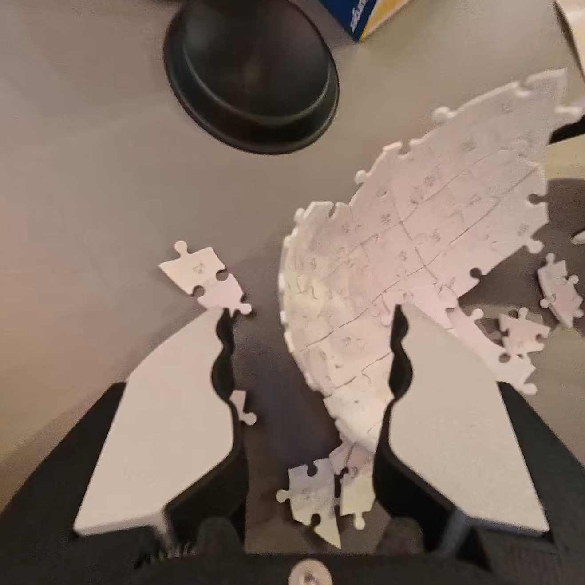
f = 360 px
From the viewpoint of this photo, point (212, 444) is 71 mm away.
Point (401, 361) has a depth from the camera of 95 mm.
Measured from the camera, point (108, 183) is 177 mm away.
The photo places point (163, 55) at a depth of 198 mm.
